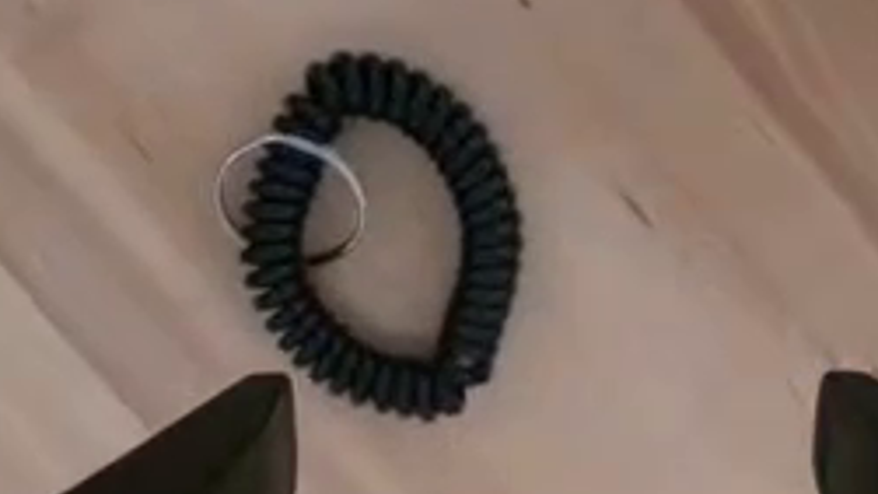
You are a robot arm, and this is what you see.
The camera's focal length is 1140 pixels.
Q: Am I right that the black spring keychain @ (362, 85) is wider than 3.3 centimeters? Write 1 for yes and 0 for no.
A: 1
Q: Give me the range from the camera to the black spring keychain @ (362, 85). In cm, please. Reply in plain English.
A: From where the picture was taken, the black spring keychain @ (362, 85) is about 17.6 centimeters away.
